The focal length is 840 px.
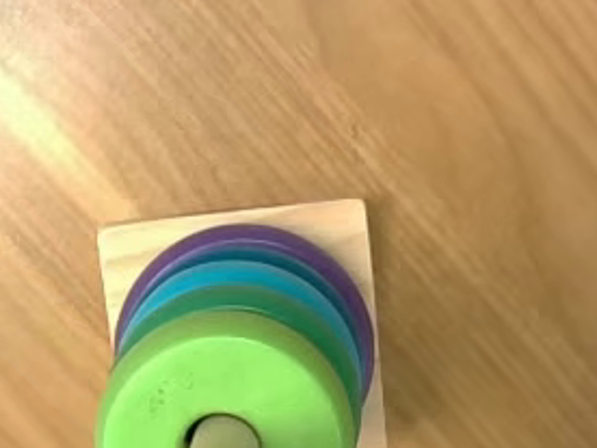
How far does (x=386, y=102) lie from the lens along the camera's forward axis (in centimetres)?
27.7

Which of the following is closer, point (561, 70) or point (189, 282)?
point (189, 282)

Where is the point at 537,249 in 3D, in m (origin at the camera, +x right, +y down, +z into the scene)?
(0.079, 0.009, 0.283)

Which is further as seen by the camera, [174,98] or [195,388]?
[174,98]

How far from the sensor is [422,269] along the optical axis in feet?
0.925

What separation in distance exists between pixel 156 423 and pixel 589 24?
196mm

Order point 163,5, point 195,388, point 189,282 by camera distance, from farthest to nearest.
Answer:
point 163,5 → point 189,282 → point 195,388

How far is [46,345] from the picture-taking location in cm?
27.8

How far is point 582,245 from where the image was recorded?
28.4 centimetres

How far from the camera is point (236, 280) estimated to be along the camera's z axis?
19.9 cm

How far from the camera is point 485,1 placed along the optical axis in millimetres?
276

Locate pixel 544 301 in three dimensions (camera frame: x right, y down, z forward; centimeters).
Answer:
(8.2, 2.6, 28.5)

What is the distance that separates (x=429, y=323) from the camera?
28.3 cm

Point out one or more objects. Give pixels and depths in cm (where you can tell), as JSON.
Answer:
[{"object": "light green ring", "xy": [143, 416]}, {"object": "table", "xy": [565, 109], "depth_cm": 28.0}]

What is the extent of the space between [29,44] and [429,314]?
15.8cm

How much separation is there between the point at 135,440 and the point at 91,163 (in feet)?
0.441

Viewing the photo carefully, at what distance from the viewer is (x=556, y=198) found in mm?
282
